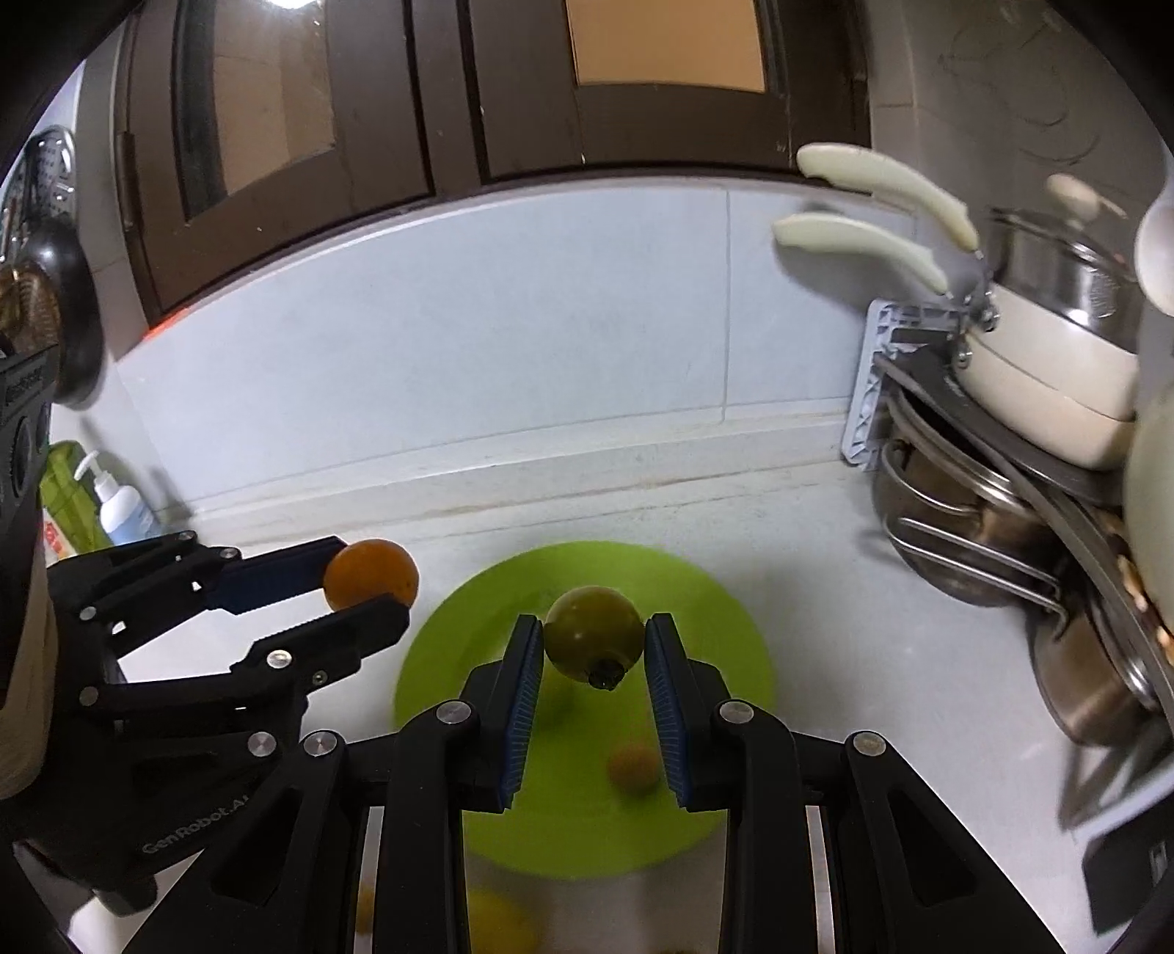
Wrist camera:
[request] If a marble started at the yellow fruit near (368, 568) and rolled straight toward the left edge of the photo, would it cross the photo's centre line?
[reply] no
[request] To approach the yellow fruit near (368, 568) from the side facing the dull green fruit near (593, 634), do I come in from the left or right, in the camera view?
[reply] right
